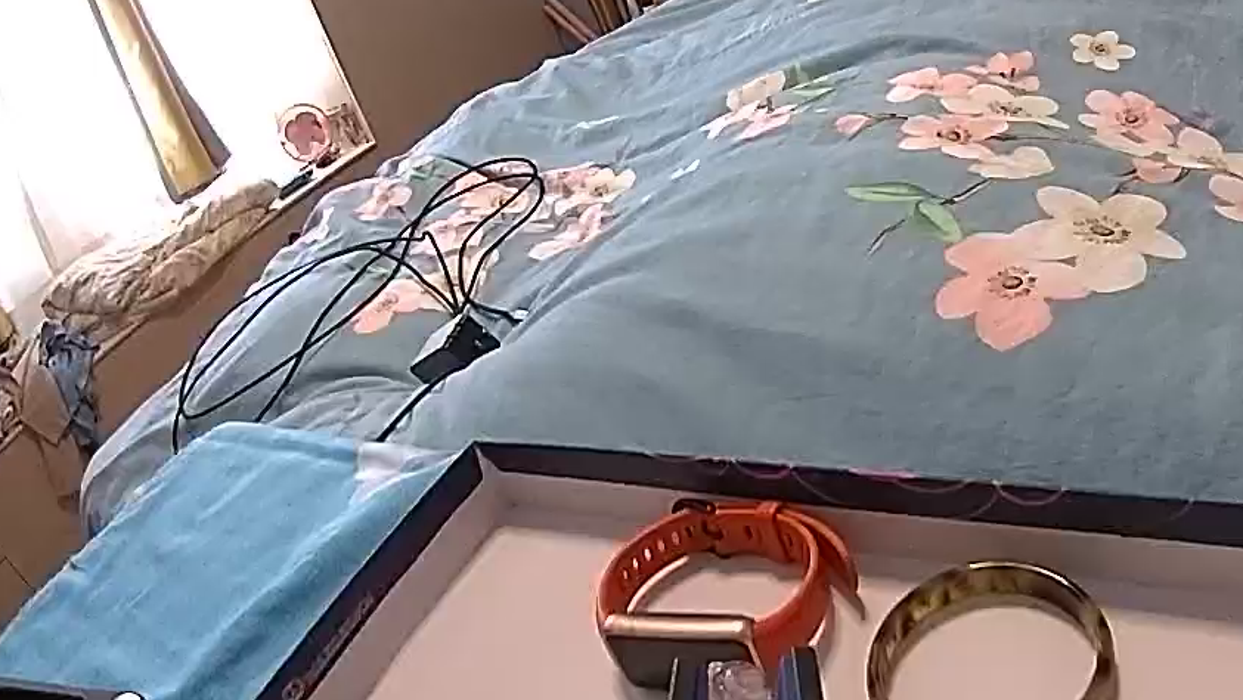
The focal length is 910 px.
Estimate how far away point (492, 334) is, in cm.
70.6
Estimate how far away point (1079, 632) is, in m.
0.217
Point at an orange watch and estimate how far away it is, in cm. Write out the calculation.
Pixel: (701, 529)
Endpoints: (597, 605), (854, 566)
Size in pixels = sqrt((854 - 597)^2 + (605 - 566)^2) = 260 px
Actual size: about 7.3 cm
Depth = focal length * actual size / size in pixels = 910 * 7.3 / 260 = 25.6 cm
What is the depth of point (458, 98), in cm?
247.5
